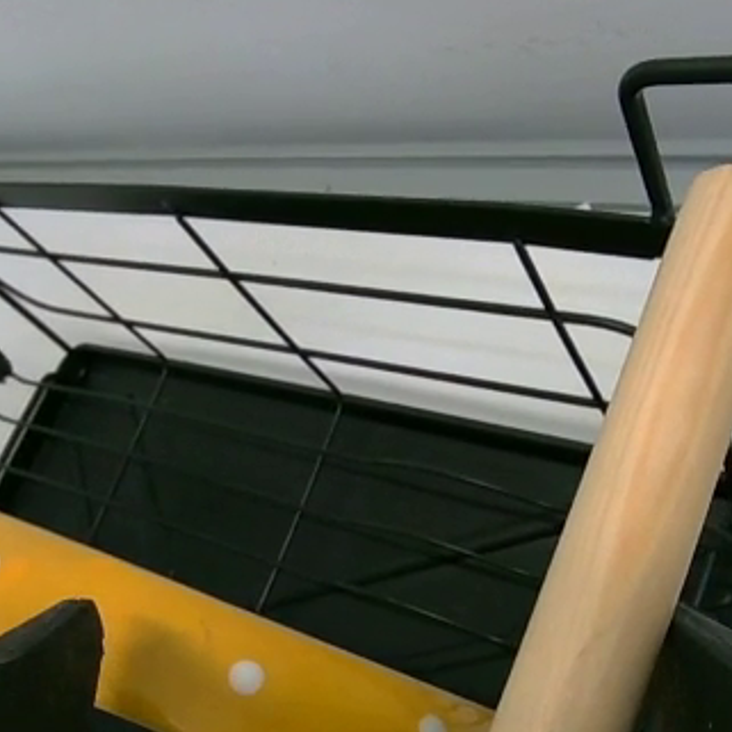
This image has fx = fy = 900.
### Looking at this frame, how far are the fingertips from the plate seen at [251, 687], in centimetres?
2.9

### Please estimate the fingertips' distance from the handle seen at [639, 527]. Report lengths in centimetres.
4.8

